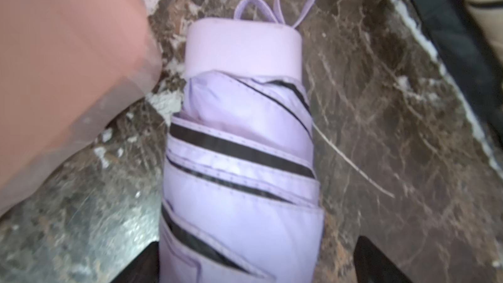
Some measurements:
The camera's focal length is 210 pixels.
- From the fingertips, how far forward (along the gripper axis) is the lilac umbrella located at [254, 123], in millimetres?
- 7 mm
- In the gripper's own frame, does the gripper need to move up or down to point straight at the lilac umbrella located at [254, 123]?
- up
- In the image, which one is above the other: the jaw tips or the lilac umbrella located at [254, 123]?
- the lilac umbrella located at [254, 123]
